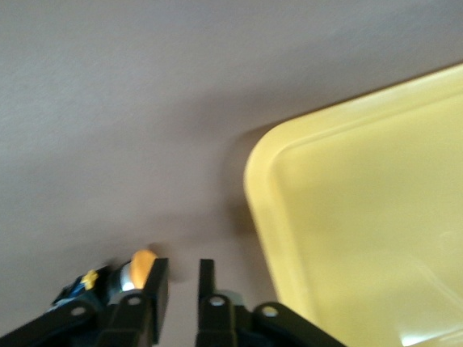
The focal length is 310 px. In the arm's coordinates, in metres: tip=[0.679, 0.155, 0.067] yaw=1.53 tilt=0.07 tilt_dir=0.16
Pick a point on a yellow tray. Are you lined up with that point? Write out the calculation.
Yellow tray: at (354, 183)
Spot straight below the gripper: (189, 229)
Gap right in the image ~ 0.120 m
Gap up in the image ~ 0.033 m
Image right, in the arm's axes = (cos(yaw), sin(yaw)) = (cos(1.53), sin(1.53)) = (0.041, 0.999)
Image up, in the arm's axes = (-sin(yaw), cos(yaw)) = (-0.999, 0.041)
Move = gap right * image right + gap up * image up = 0.120 * (0.041, 0.999) + 0.033 * (-0.999, 0.041) = (-0.028, 0.121) m
New position = tip + move = (0.679, 0.155) + (-0.028, 0.121) = (0.651, 0.276) m
Distance to move = sqrt((-0.028)**2 + 0.121**2) = 0.124 m
Lined up (within 0.02 m)? 0.124 >= 0.02, so no
